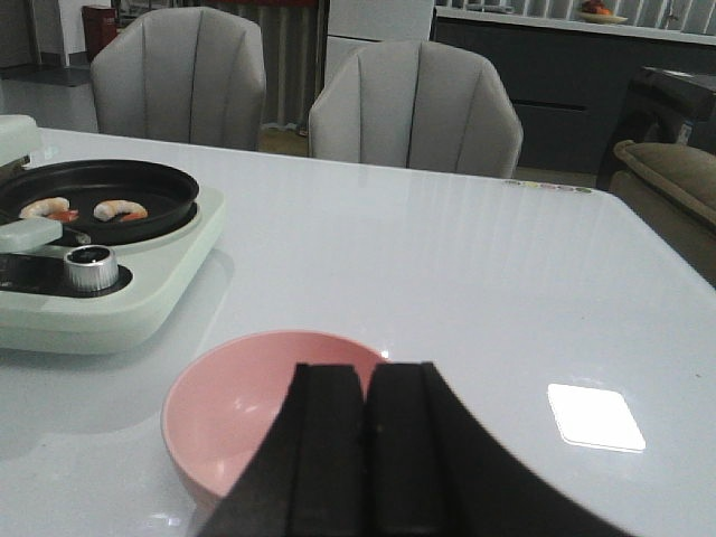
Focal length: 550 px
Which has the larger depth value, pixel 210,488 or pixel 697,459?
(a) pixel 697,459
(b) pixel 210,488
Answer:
a
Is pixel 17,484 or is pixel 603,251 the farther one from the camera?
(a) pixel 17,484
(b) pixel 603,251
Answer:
b
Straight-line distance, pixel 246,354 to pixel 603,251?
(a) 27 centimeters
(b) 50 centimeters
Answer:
b
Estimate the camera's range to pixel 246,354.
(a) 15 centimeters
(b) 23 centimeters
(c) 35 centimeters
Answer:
c
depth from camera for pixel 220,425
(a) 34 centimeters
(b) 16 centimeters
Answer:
a
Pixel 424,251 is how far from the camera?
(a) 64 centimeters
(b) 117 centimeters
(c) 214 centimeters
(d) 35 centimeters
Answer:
a
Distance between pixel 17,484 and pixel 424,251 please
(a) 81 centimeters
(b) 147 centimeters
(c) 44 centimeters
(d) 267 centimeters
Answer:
c
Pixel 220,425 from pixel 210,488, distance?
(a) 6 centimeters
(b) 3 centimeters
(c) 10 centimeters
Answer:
c
